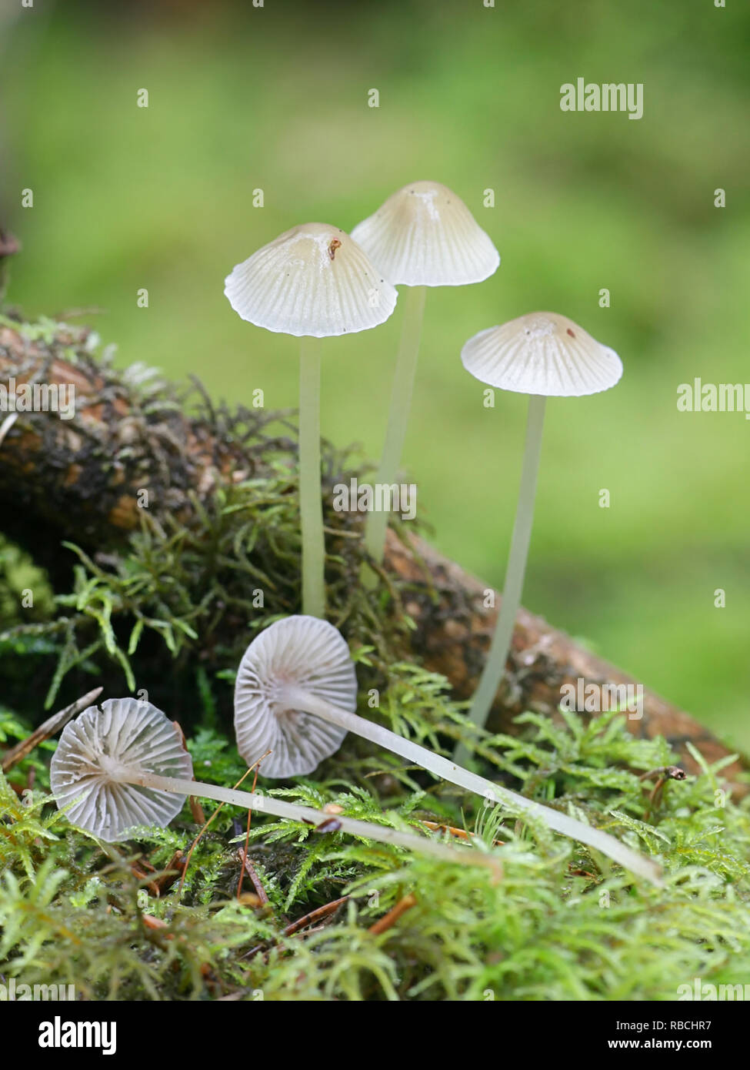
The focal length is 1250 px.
Operator: Determine the physical width of the cluster of mushrooms. Answer in cm.
Robot: 4.7 cm.
Operator: Please, the length of the slender stem @ [473, 784], in cm?
Robot: 3.6 cm.
Operator: Can you tell how far the fallen mushroom @ [158, 782] is from the camera, in cm?
Robot: 11.0 cm.
Operator: Can you estimate how long the grooved mushroom cap @ [311, 285] is, in cm?
Robot: 1.5 cm.
Operator: Along whichever side is longest, how long is the fallen mushroom @ [158, 782], in cm?
Robot: 4.0 cm.
Operator: Where along the depth axis is the cluster of mushrooms, counting from the camera, in cm?
Robot: 12.3 cm.
Operator: Length of the pale mushroom stem @ [309, 817] (longest side), in cm?
Robot: 3.3 cm.
